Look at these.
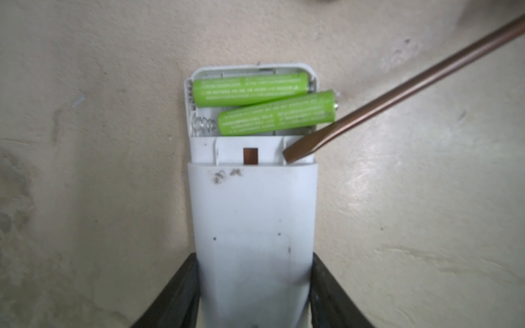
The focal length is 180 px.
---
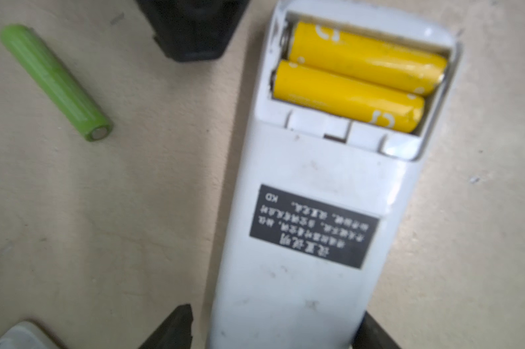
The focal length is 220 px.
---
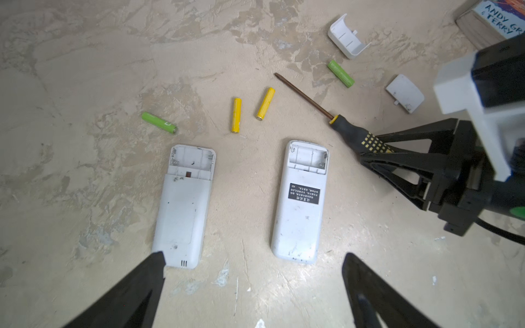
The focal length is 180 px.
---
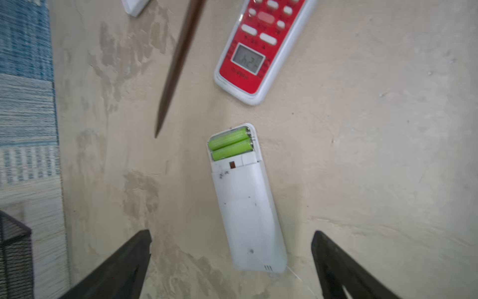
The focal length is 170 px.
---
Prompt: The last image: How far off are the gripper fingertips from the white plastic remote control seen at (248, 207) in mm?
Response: around 64 mm

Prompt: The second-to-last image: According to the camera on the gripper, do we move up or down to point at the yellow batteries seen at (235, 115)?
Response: up

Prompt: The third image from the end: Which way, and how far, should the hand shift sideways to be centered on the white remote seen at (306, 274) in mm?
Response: right by 13 mm

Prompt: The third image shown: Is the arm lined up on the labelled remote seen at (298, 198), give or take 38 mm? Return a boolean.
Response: false

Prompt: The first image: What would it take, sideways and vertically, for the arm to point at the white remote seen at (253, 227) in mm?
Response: right by 1 mm, then up by 32 mm

